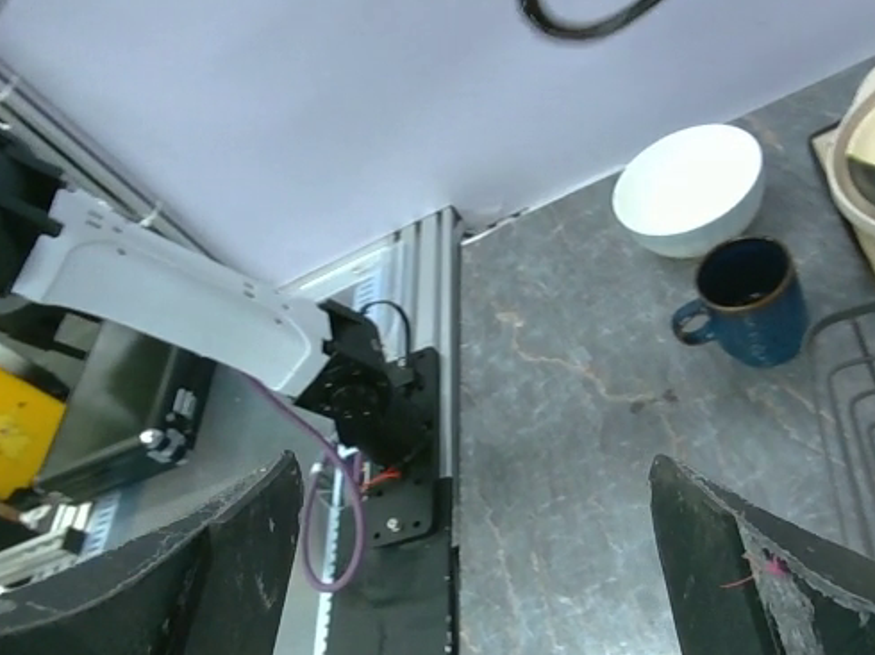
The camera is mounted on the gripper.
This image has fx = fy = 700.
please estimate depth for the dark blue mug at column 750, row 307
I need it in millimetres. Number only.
438

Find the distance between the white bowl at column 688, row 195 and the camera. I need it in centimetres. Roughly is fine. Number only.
60

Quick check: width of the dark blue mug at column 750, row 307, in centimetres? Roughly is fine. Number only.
8

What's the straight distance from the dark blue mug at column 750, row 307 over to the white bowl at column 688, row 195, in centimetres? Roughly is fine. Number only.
20

